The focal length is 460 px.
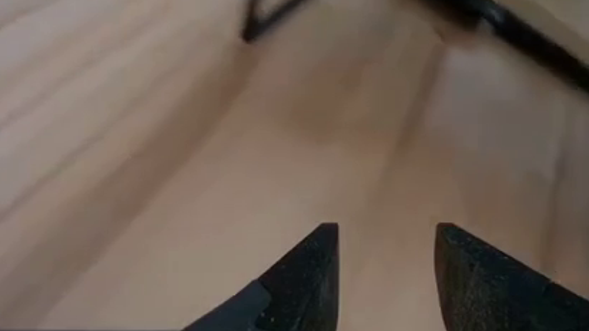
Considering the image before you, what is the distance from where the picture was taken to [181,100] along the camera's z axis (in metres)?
0.320

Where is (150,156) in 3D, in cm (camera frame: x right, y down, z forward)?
(-8.5, -0.6, 29.1)

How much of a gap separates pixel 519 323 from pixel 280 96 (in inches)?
11.71

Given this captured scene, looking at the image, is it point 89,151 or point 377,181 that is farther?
point 377,181

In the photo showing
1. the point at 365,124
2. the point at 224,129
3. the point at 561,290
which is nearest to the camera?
the point at 561,290

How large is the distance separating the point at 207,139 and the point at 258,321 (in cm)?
25.4

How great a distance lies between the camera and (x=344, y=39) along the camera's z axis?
0.406m

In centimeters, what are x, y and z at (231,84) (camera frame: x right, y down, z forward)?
(-4.4, -5.8, 34.0)

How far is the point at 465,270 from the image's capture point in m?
0.081

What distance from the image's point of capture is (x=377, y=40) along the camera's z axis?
417mm

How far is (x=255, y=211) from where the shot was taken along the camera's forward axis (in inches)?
11.39

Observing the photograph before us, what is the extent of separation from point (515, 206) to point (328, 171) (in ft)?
0.525

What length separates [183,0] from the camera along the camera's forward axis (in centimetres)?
37.3

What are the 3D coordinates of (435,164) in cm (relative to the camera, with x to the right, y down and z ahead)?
(11.1, -0.1, 35.3)

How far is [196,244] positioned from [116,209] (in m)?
0.047

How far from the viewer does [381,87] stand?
1.259ft

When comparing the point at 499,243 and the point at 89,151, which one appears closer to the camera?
the point at 89,151

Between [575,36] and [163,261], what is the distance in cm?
25.4

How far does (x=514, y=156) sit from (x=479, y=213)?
0.083 m

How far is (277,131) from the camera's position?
32.8cm

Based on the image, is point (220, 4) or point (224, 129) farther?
point (220, 4)

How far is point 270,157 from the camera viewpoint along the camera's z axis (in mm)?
314

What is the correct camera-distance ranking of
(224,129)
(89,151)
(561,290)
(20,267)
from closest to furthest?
(561,290) < (20,267) < (89,151) < (224,129)
